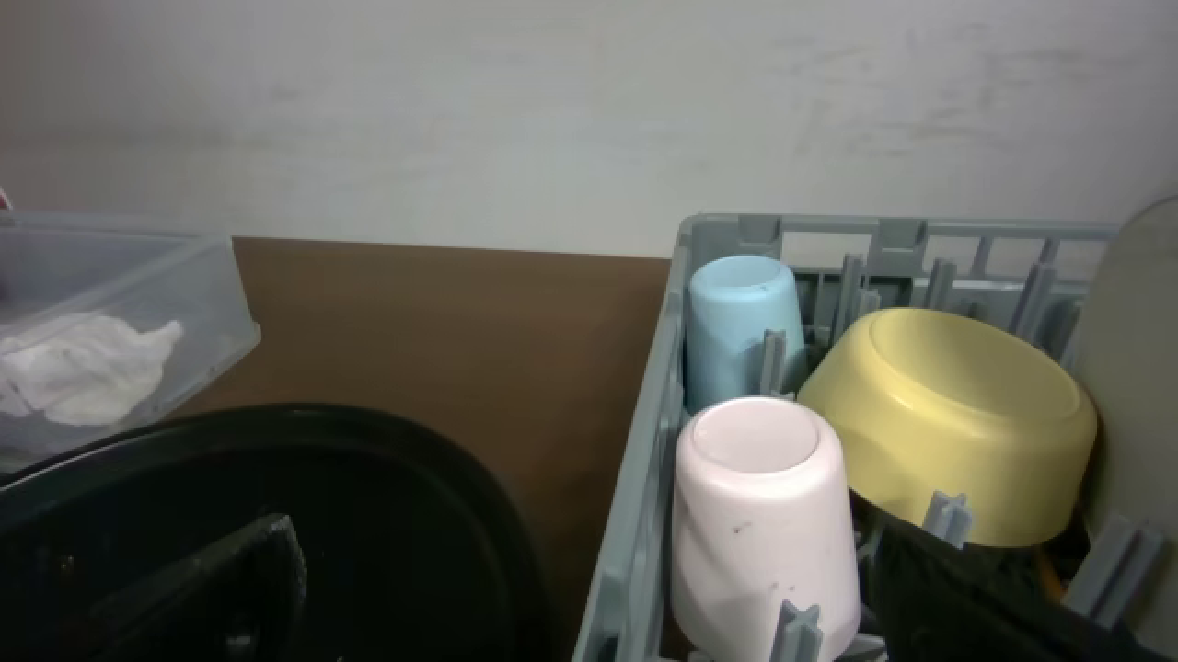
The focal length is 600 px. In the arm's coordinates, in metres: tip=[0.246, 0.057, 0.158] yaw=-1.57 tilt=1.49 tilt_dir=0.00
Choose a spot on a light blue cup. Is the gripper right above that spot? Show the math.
Light blue cup: pixel (742, 287)
Spot straight below the gripper: below the picture
Error right in the picture ≈ 0.080 m
Error up in the picture ≈ 0.224 m
Picture right, in the arm's axes = (cos(yaw), sin(yaw)) = (cos(-1.57), sin(-1.57)) = (0.001, -1.000)
Picture up, in the arm's axes = (-sin(yaw), cos(yaw)) = (1.000, 0.001)
Move = error right · picture right + error up · picture up = 0.080 · (0.001, -1.000) + 0.224 · (1.000, 0.001) = (0.224, -0.080) m
Target = tip + move = (0.246, 0.057) + (0.224, -0.080) = (0.470, -0.023) m
Distance to move = √(0.224² + (-0.080)²) = 0.238 m
Lined up (within 0.02 m)? 0.238 ≥ 0.02, so no
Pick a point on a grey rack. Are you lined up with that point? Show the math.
Grey rack: pixel (1027, 302)
Spot straight below the gripper: below the picture
Error right in the picture ≈ 0.276 m
Error up in the picture ≈ 0.274 m
Picture right, in the arm's axes = (cos(yaw), sin(yaw)) = (cos(-1.57), sin(-1.57)) = (0.001, -1.000)
Picture up, in the arm's axes = (-sin(yaw), cos(yaw)) = (1.000, 0.001)
Move = error right · picture right + error up · picture up = 0.276 · (0.001, -1.000) + 0.274 · (1.000, 0.001) = (0.274, -0.276) m
Target = tip + move = (0.246, 0.057) + (0.274, -0.276) = (0.520, -0.219) m
Distance to move = √(0.274² + (-0.276)²) = 0.389 m
Lined up (within 0.02 m)? 0.389 ≥ 0.02, so no
